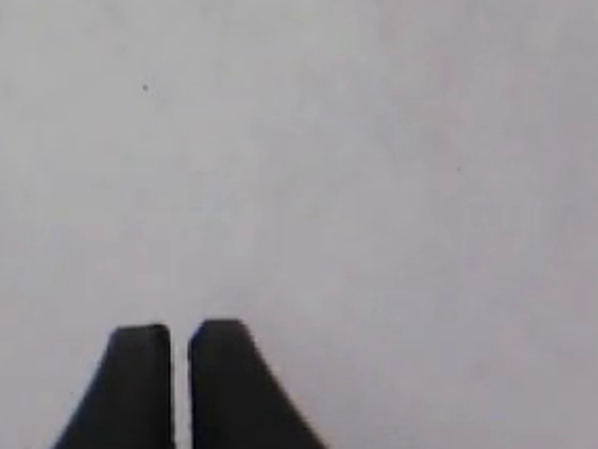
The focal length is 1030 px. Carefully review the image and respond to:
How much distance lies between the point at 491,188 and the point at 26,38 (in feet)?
0.534

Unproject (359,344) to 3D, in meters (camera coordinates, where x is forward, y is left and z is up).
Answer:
(0.312, -0.017, -0.034)

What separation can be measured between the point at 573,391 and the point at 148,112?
14.8 cm

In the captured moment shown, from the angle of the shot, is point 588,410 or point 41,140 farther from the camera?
point 41,140

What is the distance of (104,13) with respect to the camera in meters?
0.336

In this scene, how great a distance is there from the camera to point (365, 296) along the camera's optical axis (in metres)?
0.312

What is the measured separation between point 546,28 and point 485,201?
52mm

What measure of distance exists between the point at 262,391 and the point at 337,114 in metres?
0.220

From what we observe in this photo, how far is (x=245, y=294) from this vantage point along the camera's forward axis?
322mm

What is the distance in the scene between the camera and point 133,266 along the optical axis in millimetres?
332

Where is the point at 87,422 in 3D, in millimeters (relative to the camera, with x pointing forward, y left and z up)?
(95, 19, -18)

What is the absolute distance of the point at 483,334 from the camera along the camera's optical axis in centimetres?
30.3

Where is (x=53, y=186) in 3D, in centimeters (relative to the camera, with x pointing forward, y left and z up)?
(34.1, 8.2, 1.2)

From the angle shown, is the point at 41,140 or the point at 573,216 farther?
the point at 41,140

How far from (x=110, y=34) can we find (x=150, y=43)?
1.5 cm

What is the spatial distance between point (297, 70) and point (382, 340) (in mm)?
83

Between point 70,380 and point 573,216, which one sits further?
point 70,380

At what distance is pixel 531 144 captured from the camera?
0.299 metres

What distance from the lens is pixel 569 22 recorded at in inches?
11.63

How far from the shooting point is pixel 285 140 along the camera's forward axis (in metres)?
0.318

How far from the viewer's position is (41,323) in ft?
1.119
